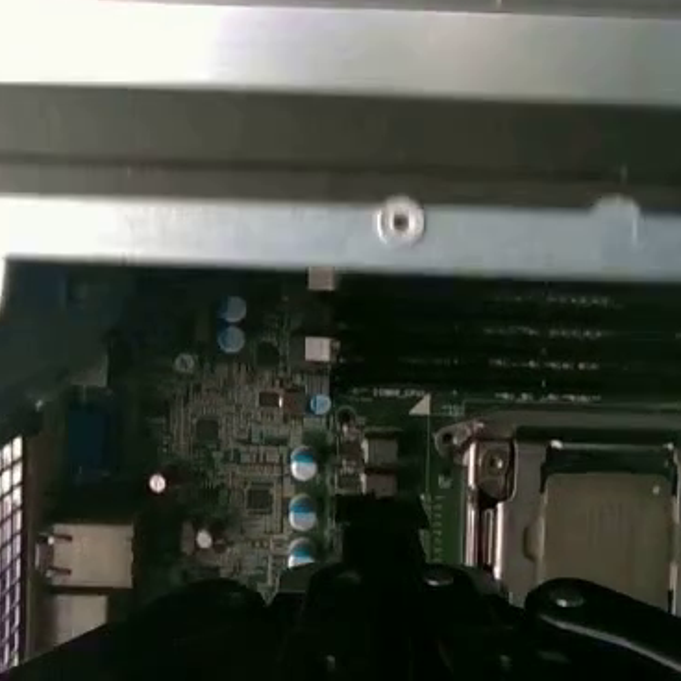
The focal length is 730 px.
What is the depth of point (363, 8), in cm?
26.1
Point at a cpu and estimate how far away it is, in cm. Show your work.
Position in the image: (615, 524)
Edge pixels: (533, 527), (671, 541)
Size in pixels = √((671 − 533)² + (541 − 527)²) = 139 px
Actual size ≈ 4.3 cm
Depth = focal length × actual size / size in pixels = 730 × 4.3 / 139 = 22.6 cm
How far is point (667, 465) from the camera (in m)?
0.23
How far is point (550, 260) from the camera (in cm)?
8.0
